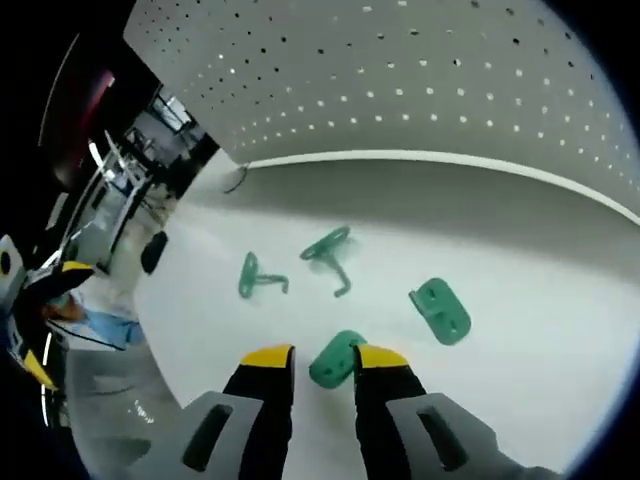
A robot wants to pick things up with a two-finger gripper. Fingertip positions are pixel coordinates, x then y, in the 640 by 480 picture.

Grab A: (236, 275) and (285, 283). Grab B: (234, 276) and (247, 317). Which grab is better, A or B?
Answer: A

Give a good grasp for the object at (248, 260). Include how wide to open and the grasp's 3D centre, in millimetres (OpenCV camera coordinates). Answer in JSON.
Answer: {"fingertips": [[239, 272], [279, 287]], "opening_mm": 58, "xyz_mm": [-62, 30, 189]}

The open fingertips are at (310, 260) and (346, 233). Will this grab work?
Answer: No

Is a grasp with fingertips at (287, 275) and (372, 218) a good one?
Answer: Yes

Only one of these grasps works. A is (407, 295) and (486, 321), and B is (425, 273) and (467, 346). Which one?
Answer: B

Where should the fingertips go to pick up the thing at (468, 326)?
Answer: [[401, 264], [485, 358]]

